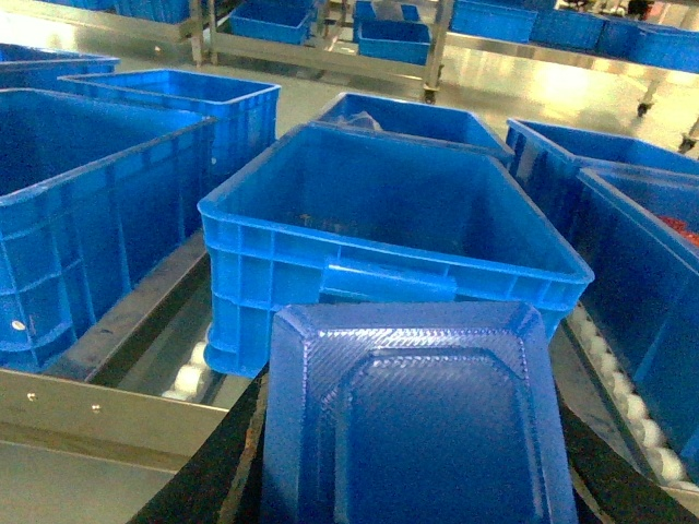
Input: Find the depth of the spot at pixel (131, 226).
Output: Roughly 0.495 m
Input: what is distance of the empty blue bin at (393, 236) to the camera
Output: Roughly 0.764 m
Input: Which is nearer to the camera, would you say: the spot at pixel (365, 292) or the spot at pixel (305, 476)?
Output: The spot at pixel (305, 476)
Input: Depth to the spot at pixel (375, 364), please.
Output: Roughly 0.065 m
